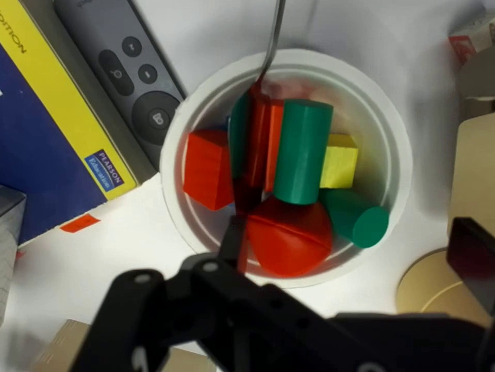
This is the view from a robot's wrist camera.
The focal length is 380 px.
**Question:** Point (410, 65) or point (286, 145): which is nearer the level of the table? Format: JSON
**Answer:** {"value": "point (410, 65)"}

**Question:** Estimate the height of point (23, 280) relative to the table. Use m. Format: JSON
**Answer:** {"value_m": 0.000}

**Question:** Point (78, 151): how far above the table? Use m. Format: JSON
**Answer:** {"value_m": 0.043}

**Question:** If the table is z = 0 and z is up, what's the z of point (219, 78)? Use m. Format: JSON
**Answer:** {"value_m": 0.057}

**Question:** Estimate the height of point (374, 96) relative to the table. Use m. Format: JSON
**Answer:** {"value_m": 0.055}

